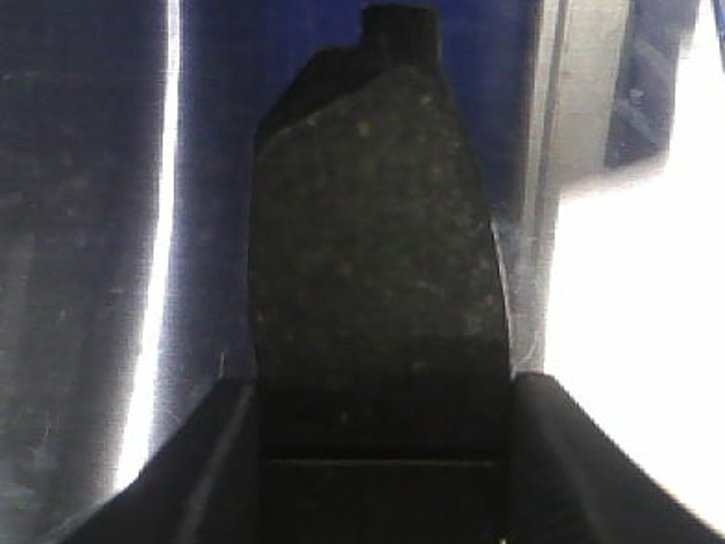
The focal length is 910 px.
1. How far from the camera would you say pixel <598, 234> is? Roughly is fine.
around 34 cm
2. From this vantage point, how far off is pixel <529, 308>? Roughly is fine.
around 32 cm
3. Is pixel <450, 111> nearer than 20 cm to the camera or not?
yes
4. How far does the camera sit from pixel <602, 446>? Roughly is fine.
around 10 cm
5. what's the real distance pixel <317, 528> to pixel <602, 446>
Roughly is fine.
around 4 cm
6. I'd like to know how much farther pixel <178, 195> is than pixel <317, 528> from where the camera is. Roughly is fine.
around 23 cm
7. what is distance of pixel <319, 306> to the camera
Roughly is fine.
around 12 cm
